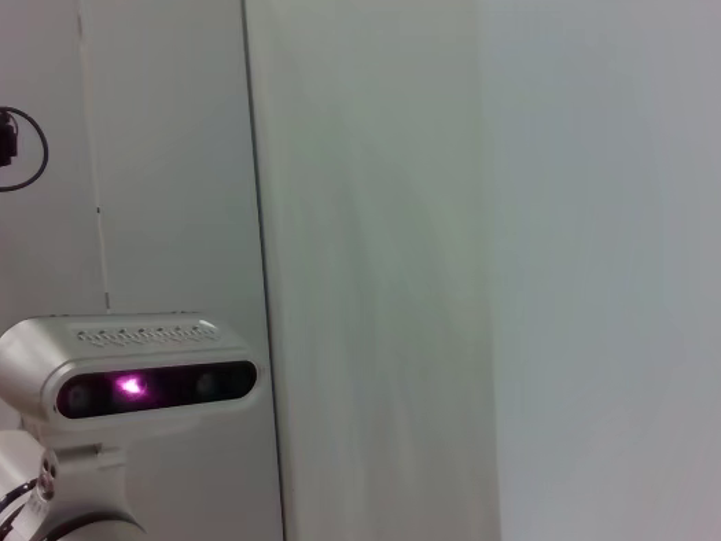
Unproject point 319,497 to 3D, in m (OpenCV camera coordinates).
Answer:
(-0.093, 0.517, 1.896)

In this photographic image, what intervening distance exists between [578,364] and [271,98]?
139.3 cm

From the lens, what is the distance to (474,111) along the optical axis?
3.631 ft

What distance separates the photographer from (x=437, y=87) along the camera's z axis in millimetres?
1199

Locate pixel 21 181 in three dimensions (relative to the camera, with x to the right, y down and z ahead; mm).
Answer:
(-783, -205, 1968)

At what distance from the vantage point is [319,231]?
5.621 ft

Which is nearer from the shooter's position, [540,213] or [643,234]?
[643,234]

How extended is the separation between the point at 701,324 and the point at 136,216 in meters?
1.710

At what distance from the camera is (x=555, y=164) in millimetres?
654

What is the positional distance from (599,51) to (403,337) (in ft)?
2.753

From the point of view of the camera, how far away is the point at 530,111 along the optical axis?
2.224 feet

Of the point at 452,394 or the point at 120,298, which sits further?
the point at 120,298

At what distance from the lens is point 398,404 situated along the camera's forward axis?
1.428m

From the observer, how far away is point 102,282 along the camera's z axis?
2048 millimetres

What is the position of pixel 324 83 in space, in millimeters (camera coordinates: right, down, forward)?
(-68, -361, 1605)

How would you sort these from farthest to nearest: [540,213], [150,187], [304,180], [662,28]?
1. [150,187]
2. [304,180]
3. [540,213]
4. [662,28]

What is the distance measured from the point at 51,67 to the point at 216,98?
1.217 feet

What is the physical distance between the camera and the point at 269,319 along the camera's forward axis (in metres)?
2.120

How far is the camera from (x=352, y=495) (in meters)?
1.692

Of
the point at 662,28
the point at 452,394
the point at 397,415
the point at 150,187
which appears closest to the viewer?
the point at 662,28

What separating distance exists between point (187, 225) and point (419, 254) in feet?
3.086

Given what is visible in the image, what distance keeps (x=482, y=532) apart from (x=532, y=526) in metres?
0.473

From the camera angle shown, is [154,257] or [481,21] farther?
[154,257]
